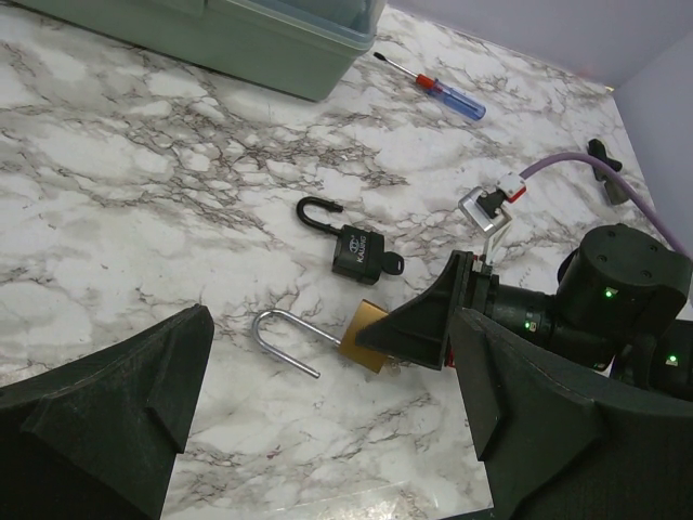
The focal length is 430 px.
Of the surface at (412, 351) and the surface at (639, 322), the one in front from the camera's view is the surface at (639, 322).
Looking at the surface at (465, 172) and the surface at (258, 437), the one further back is the surface at (465, 172).
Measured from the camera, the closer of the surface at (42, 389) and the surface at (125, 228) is the surface at (42, 389).
